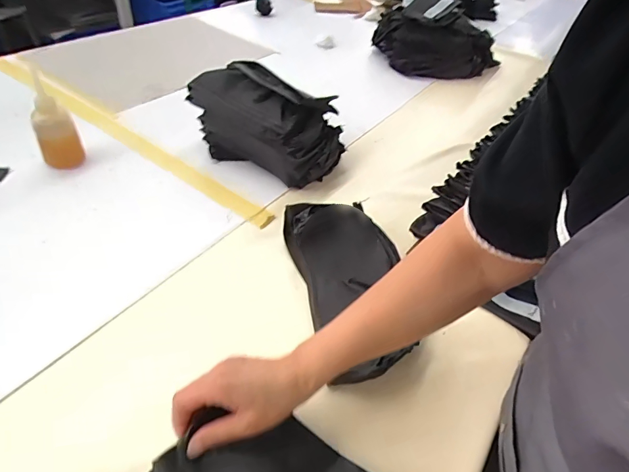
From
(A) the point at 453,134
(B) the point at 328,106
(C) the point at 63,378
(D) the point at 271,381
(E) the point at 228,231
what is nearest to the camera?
(D) the point at 271,381

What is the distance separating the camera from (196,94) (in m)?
0.74

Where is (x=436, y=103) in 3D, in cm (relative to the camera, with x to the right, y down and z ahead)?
(32.0, -34.7, 104.7)

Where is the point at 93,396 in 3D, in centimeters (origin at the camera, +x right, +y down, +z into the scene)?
(-25.5, 18.4, 46.0)

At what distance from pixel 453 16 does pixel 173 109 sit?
2.841 feet

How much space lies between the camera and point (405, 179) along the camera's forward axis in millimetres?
795

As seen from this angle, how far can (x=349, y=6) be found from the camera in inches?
65.07

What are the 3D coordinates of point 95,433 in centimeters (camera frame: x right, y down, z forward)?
(-24.7, 22.3, 45.1)

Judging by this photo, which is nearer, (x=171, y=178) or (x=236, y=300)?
(x=236, y=300)

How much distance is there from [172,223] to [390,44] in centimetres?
86.7

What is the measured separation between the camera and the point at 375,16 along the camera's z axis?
146.4 cm

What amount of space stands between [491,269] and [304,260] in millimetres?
266

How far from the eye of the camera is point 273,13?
1407mm

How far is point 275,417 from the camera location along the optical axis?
1.189 feet

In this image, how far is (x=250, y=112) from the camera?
2.317 feet

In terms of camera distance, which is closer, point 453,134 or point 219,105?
point 219,105

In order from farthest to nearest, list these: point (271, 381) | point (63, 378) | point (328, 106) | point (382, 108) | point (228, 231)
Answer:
1. point (382, 108)
2. point (328, 106)
3. point (228, 231)
4. point (63, 378)
5. point (271, 381)

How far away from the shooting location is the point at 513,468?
355mm

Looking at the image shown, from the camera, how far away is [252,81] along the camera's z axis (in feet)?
2.45

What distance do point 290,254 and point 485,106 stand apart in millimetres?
773

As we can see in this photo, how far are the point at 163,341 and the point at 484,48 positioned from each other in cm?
116.9

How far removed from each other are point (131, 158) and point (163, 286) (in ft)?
1.08
